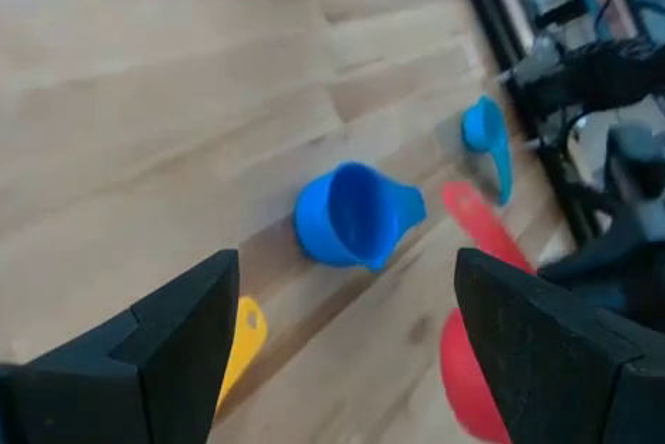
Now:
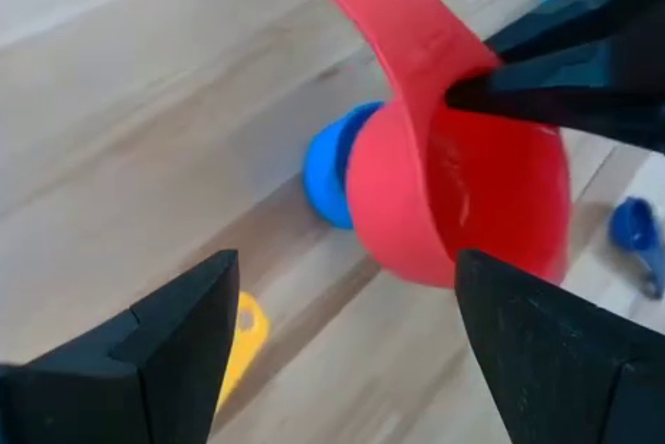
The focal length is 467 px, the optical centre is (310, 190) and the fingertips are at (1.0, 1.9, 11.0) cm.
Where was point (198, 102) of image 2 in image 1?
[221, 146]
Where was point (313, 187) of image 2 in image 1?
[305, 224]
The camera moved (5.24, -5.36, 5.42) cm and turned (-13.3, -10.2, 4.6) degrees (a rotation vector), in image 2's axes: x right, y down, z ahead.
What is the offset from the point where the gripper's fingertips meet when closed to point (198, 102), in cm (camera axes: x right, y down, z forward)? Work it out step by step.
In image 1: (221, 146)
Lens distortion: small
With the camera's turn undone = (221, 146) rotated by (13.3, 10.2, -4.6) degrees = (295, 38)
Parallax in x = 295 - 198 = 97 px
Pixels from centre = 295 - 310 = -15 px
Depth = (focal length * move right - pixels from centre * move ahead) / parallax = (467 * 5.24 - (-15) * 5.42) / 97 = (2447.08 - (-81.3)) / 97 = 2528.38 / 97 = 26.1 cm
Right of the camera = (x - centre x) * depth / focal length = (198 - 310) * 26.1 / 467 = -6.3 cm
Down from the camera = (y - centre y) * depth / focal length = (102 - 190) * 26.1 / 467 = -4.9 cm
Offset = (right, down, depth) - fingertips = (-6.3, -4.9, 26.1) - (1.0, 1.9, 11.0) = (-7.3, -6.8, 15.1) cm
Between the fingers? no
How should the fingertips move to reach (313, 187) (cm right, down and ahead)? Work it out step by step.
In image 1: (305, 224)
Lens distortion: small
With the camera's turn undone = (305, 224) rotated by (13.3, 10.2, -4.6) degrees = (388, 111)
Parallax in y = 111 - 187 = -76 px
Pixels from centre = 111 - 190 = -79 px
Depth = (focal length * move down - pixels from centre * move ahead) / parallax = (467 * (-5.36) - (-79) * 5.42) / (-76) = (-2503.12 - (-428.18)) / (-76) = -2074.94 / (-76) = 27.3 cm
Right of the camera = (x - centre x) * depth / focal length = (313 - 310) * 27.3 / 467 = 0.2 cm
Down from the camera = (y - centre y) * depth / focal length = (187 - 190) * 27.3 / 467 = -0.2 cm
Offset = (right, down, depth) - fingertips = (0.2, -0.2, 27.3) - (1.0, 1.9, 11.0) = (-0.8, -2.1, 16.3) cm
Between the fingers? no
